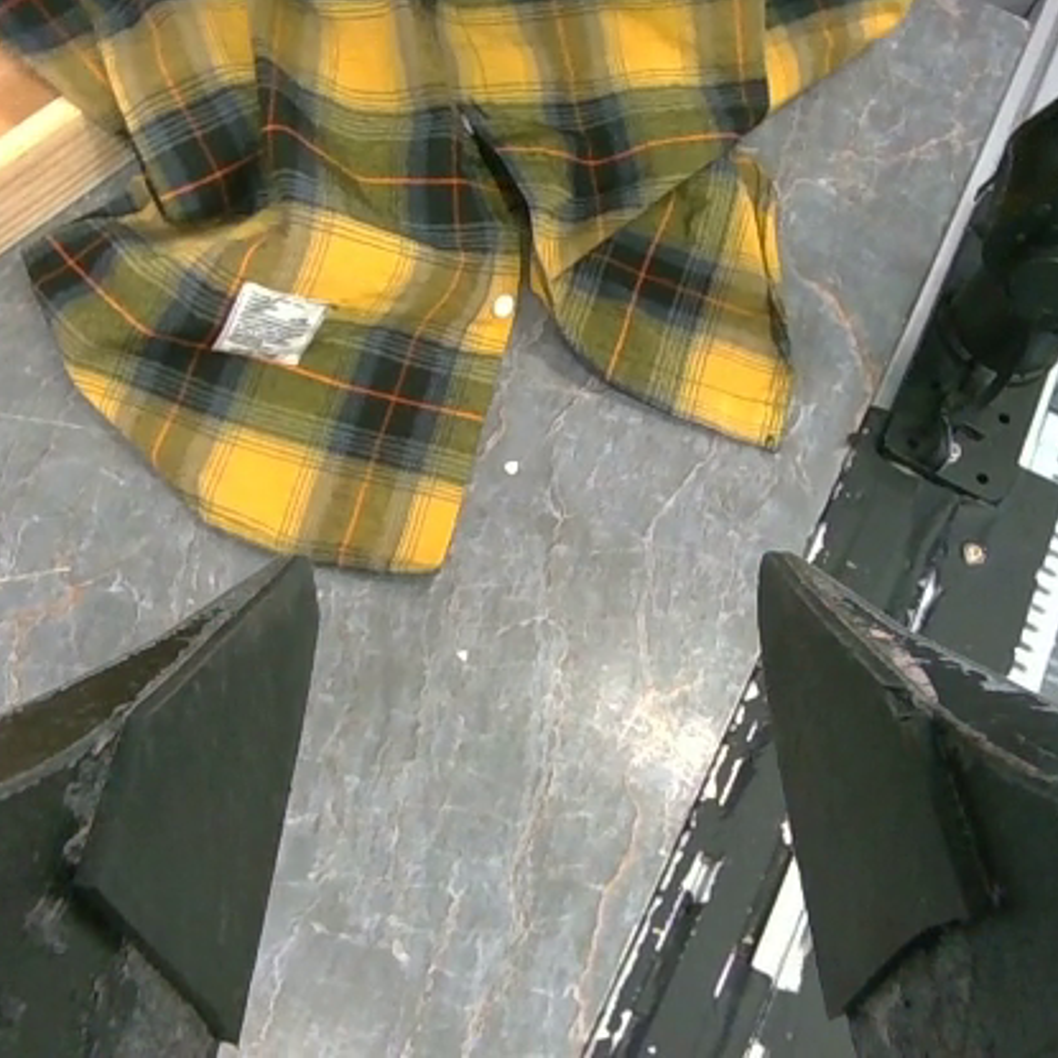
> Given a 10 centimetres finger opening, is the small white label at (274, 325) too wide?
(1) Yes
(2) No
(2)
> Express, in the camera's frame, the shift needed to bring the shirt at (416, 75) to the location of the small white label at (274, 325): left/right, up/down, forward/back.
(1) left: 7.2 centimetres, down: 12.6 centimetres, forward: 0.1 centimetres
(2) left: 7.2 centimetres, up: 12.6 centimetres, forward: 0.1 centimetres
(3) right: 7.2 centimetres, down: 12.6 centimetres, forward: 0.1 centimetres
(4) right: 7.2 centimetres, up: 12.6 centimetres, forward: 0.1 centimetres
(1)
